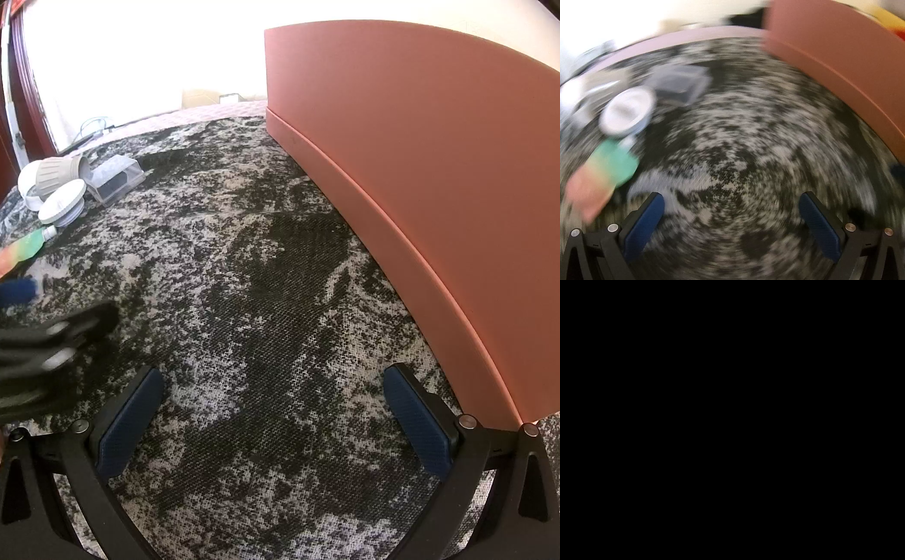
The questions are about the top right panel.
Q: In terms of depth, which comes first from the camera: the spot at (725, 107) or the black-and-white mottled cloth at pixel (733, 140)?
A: the black-and-white mottled cloth at pixel (733, 140)
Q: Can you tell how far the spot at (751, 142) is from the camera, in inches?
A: 5.0 inches
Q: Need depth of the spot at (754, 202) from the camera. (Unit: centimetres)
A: 9.8 centimetres
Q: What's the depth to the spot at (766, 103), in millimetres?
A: 155 millimetres
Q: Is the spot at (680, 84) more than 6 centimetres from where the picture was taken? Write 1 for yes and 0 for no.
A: 1
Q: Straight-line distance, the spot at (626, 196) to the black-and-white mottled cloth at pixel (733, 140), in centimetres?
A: 10.9 centimetres
